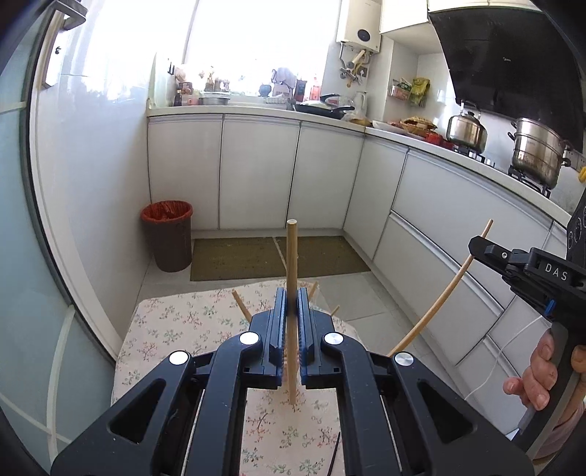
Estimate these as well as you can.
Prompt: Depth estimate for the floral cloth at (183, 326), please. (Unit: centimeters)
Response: 49.8 cm.

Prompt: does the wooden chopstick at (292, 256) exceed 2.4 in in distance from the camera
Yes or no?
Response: Yes.

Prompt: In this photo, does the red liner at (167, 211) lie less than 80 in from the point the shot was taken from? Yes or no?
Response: Yes.

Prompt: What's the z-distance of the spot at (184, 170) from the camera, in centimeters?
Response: 103.9 cm.

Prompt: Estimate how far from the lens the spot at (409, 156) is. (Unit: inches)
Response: 34.8 in.

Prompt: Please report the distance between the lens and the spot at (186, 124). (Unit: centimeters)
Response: 91.8 cm.

